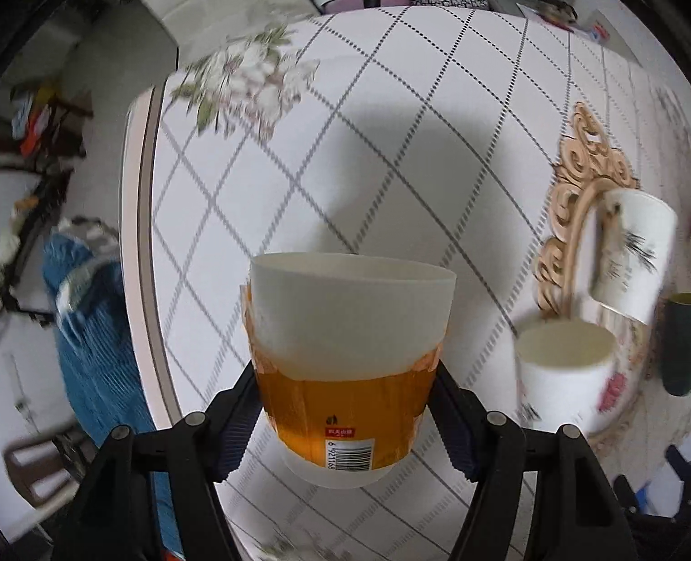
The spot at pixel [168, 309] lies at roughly 21 centimeters from the camera.
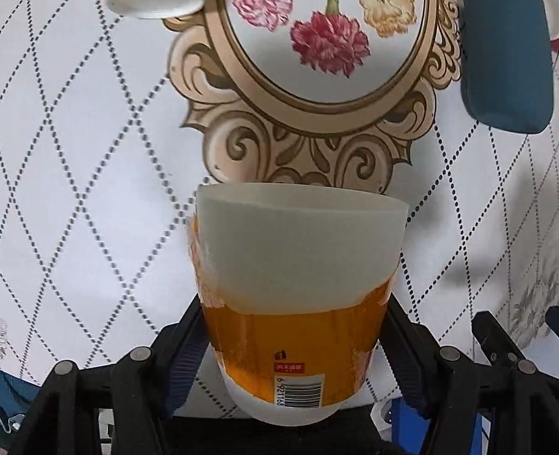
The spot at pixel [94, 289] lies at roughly 16 centimeters from the camera.
